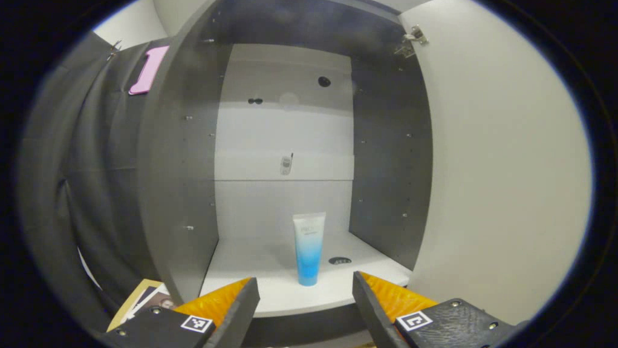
The real-world distance between the white shelf @ (243, 266) and the tube @ (308, 247) is approximately 16cm.
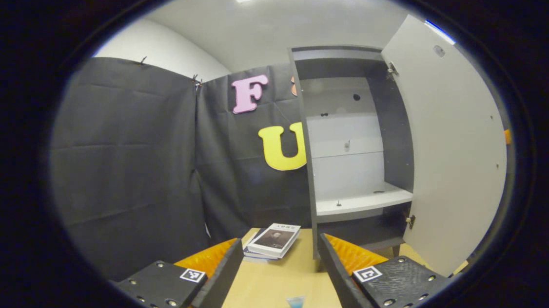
The real-world distance between pixel (385, 165) and pixel (381, 73) is approximately 50cm.
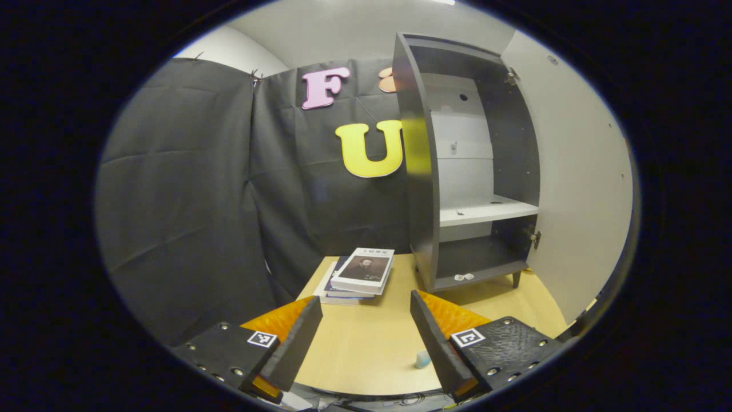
The real-world distance between pixel (381, 303) and the table @ (366, 344) is approximately 20cm.
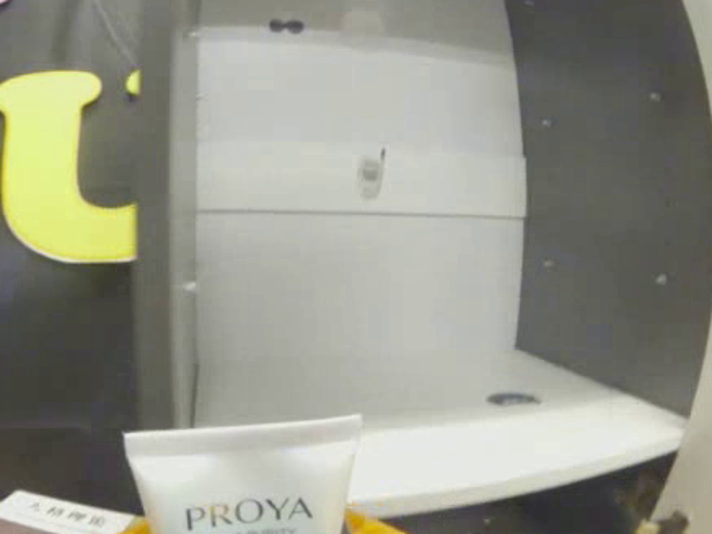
The real-world distance between pixel (461, 332) and the white back panel @ (362, 163) is approximately 24cm.
